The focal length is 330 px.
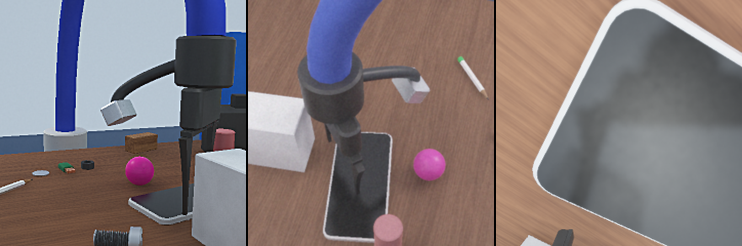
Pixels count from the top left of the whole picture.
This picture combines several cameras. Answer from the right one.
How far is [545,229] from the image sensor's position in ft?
0.46

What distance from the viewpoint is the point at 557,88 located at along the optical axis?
0.11 metres

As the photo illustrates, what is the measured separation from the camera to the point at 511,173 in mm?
128

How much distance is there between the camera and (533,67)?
10.7cm

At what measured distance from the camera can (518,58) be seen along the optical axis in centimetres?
10.6

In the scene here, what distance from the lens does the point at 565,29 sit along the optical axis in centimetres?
10.0

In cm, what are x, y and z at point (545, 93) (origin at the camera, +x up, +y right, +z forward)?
(1.0, -2.3, 11.0)

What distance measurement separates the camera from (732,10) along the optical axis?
0.09 meters

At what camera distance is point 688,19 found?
3.60 inches

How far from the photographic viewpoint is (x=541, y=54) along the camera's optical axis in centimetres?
10.4
